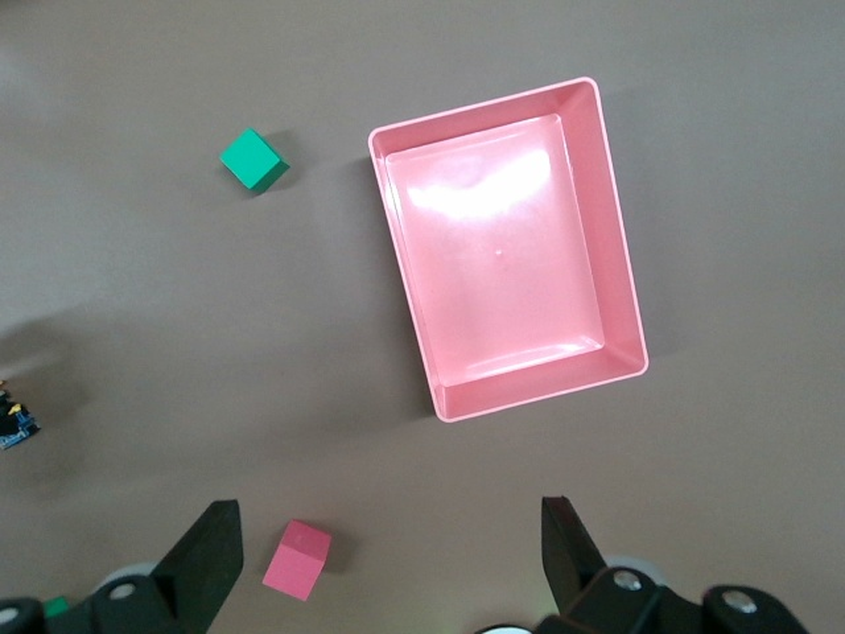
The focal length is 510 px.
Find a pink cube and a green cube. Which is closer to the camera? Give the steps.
Pink cube: at (297, 559), depth ~ 63.1 cm
Green cube: at (250, 160), depth ~ 56.8 cm
Depths: 56.8 < 63.1
Closer to the camera: green cube
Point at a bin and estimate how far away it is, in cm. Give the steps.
Location: (481, 111)
Opposite edges: (480, 104), (552, 397)
Span in pixels = sqrt((552 - 480)**2 + (397 - 104)**2) = 302 px
True span ~ 32.5 cm
Depth = focal length * true span / span in pixels = 510 * 32.5 / 302 = 54.9 cm
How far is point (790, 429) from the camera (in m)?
0.682
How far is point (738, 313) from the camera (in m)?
0.654
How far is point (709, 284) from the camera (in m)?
0.647
